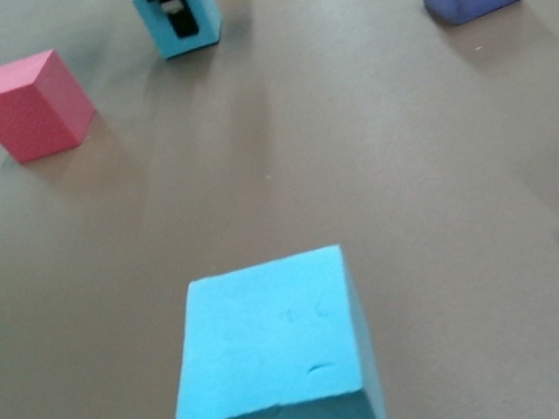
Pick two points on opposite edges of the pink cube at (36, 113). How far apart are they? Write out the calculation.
Actual size: about 8.6 cm
Edge pixels: (1, 66), (63, 150)
Apparent size = sqrt((63 - 1)^2 + (150 - 66)^2) = 104 px
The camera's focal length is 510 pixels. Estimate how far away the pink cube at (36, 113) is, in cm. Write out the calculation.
Depth = focal length * actual size / apparent size = 510 * 8.6 / 104 = 42.2 cm
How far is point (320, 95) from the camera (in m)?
0.381
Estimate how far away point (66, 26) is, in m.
0.662
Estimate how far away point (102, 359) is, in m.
0.260
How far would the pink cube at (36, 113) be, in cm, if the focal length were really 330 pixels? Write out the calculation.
Depth = focal length * actual size / apparent size = 330 * 8.6 / 104 = 27.3 cm
